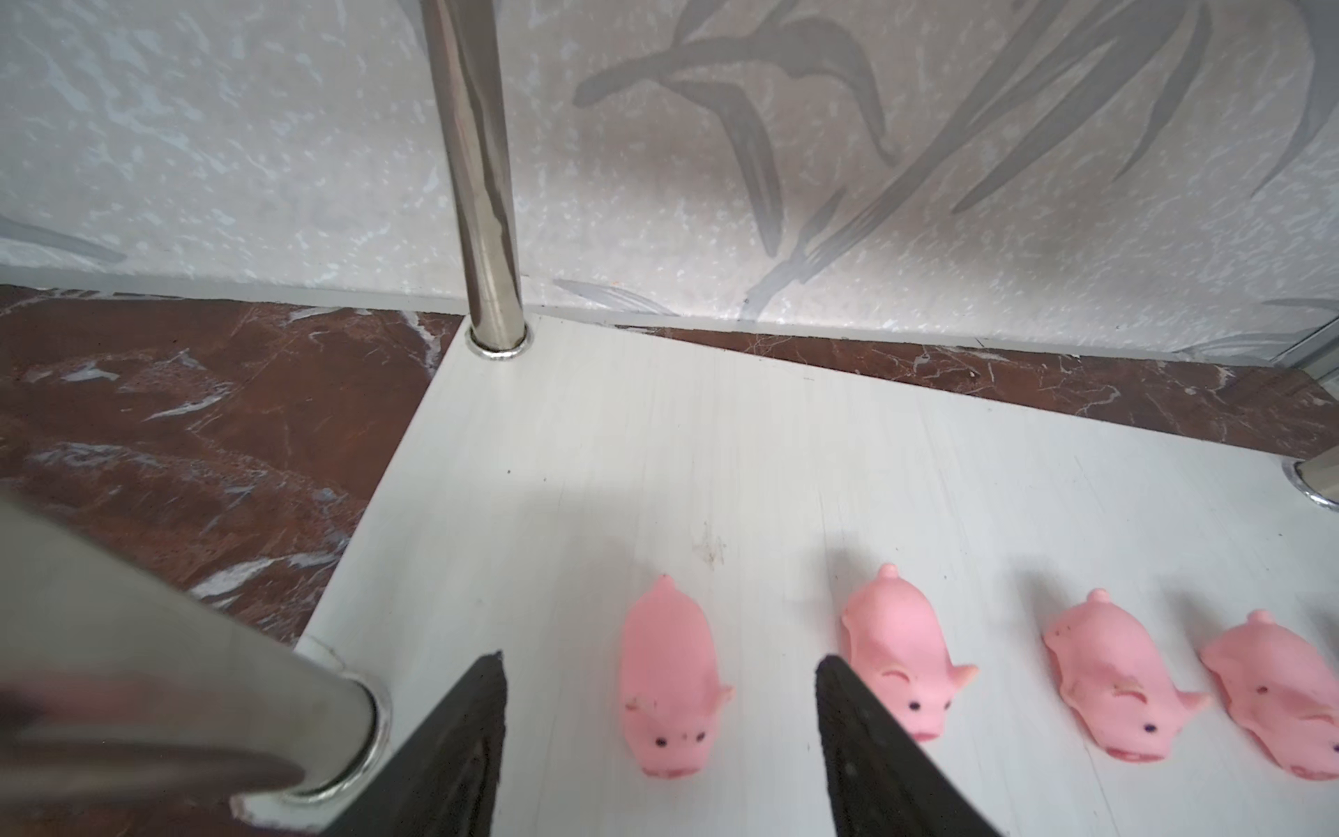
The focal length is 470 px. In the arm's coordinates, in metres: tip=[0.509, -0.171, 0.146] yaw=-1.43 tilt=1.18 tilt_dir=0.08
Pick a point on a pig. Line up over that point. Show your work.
Pig: at (670, 689)
Going straight down, the gripper lands at: (635, 733)
Offset right in the picture ≈ 0.008 m
Offset up in the picture ≈ 0.009 m
Picture right, in the arm's axes = (cos(yaw), sin(yaw)) = (cos(-1.43), sin(-1.43)) = (0.140, -0.990)
Picture up, in the arm's axes = (-sin(yaw), cos(yaw)) = (0.990, 0.140)
Move = offset right × picture right + offset up × picture up = 0.008 × (0.140, -0.990) + 0.009 × (0.990, 0.140) = (0.010, -0.007) m
Target = tip + move = (0.509, -0.171) + (0.010, -0.007) = (0.519, -0.178) m
Length of the move = √(0.010² + (-0.007)²) = 0.012 m
Lined up before moving (within 0.02 m)? 0.012 < 0.02, so yes
